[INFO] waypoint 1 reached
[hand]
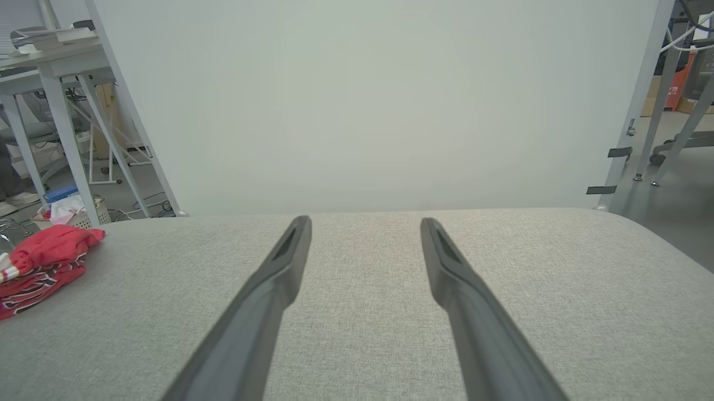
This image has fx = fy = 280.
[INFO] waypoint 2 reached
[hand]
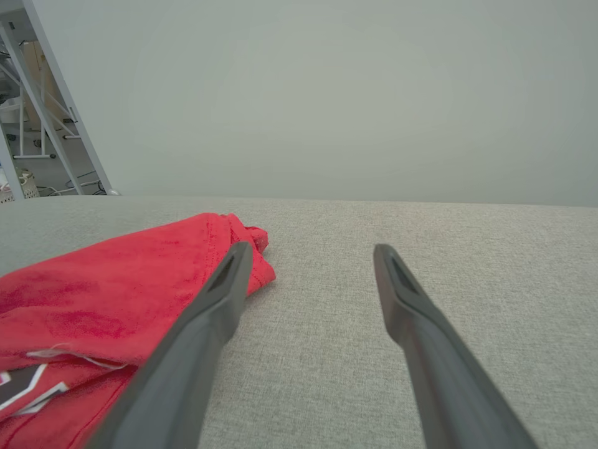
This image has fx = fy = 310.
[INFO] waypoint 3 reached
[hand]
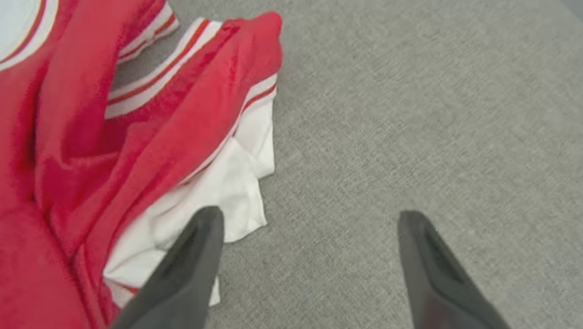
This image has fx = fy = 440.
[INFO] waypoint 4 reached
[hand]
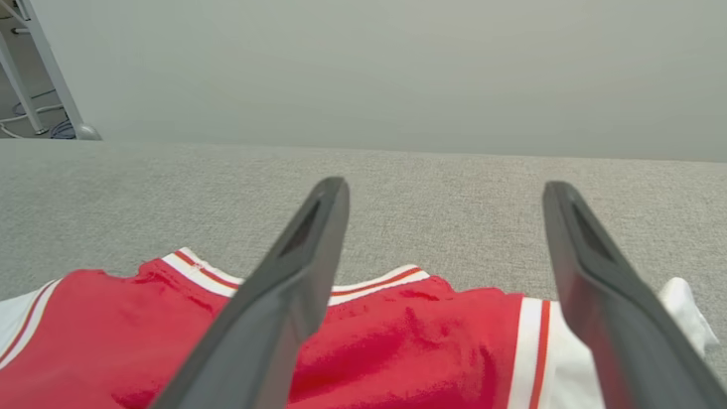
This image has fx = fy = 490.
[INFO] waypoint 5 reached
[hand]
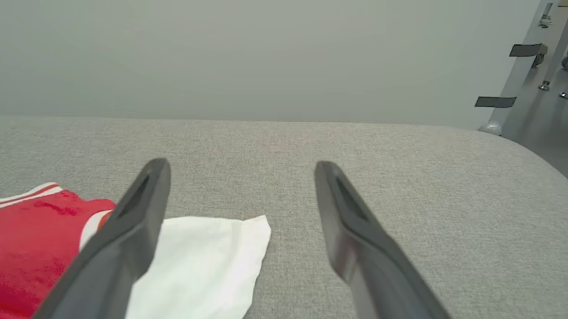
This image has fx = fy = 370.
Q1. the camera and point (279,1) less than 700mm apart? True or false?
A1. true

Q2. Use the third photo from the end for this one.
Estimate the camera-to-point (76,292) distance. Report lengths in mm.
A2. approx. 156mm

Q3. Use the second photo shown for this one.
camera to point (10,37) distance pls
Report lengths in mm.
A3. approx. 1101mm

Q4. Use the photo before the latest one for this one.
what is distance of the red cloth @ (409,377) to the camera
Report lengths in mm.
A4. approx. 214mm

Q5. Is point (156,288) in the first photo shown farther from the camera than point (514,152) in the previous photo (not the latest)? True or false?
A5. false

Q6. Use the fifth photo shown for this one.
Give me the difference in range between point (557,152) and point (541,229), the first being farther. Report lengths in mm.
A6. approx. 898mm

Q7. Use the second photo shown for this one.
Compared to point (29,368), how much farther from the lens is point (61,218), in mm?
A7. approx. 262mm

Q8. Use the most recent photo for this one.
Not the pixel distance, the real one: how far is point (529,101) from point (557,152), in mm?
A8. approx. 334mm

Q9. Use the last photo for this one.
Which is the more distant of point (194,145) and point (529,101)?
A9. point (529,101)

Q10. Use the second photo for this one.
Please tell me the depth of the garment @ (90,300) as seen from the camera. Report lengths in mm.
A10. approx. 187mm

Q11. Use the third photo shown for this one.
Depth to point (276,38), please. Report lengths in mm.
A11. approx. 206mm

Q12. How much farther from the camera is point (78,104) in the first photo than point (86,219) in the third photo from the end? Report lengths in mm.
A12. 1901mm

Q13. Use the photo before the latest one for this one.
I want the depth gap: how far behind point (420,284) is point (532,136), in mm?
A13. approx. 361mm

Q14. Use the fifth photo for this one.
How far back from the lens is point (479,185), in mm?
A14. approx. 351mm

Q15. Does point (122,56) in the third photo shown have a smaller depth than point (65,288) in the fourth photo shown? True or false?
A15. true

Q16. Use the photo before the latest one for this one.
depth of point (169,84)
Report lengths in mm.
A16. approx. 771mm

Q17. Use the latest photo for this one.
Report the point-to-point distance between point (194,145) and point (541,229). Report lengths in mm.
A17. approx. 302mm

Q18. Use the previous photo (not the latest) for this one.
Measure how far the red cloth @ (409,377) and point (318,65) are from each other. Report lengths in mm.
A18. approx. 533mm

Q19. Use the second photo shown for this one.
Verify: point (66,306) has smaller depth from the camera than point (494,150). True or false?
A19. true

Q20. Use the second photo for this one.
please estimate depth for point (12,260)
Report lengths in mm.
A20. approx. 337mm

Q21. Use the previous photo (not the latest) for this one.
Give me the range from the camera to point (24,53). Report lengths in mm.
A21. approx. 2315mm

